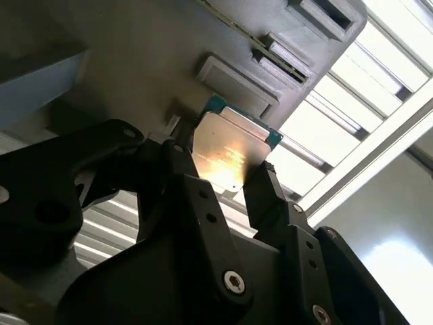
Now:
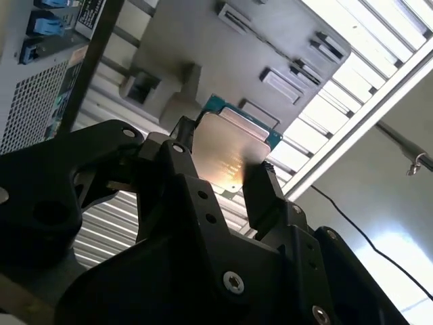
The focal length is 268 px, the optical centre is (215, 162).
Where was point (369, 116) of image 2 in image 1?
[396, 138]
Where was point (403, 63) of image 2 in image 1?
out of view
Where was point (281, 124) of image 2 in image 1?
hidden
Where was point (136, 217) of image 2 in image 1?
hidden
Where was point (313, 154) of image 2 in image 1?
[301, 196]
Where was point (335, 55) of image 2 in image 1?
[335, 23]
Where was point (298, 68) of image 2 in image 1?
[262, 51]
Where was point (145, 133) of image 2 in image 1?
hidden
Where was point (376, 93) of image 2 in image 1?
[410, 97]
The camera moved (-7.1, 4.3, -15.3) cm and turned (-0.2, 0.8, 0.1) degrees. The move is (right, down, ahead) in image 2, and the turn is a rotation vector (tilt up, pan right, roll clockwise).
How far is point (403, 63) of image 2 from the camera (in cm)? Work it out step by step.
In image 1: out of view, so can't triangulate
Depth ≈ 33.5 cm
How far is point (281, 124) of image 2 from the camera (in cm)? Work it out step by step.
In image 1: hidden, so can't triangulate
Depth ≈ 36.9 cm
